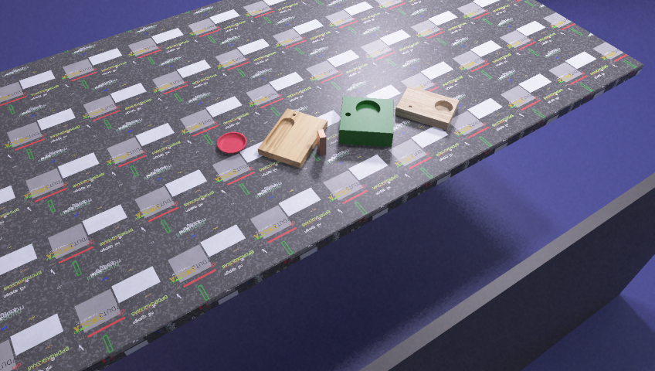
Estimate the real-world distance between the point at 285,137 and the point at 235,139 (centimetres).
11
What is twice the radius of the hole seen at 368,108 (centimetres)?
5
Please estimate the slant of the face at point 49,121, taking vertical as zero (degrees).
90
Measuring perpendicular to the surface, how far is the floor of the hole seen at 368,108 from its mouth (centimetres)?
1
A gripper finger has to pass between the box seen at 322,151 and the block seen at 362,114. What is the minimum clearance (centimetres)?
3
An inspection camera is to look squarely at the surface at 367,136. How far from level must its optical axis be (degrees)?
0
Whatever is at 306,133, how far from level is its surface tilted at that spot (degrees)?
0
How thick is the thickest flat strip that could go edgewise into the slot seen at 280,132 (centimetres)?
3
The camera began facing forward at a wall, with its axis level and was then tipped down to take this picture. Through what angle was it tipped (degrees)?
50
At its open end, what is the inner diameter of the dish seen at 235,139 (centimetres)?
6
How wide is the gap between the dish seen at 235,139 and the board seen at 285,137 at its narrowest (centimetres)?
3
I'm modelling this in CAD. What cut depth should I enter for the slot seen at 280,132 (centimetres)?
1
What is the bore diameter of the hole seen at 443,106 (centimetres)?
4
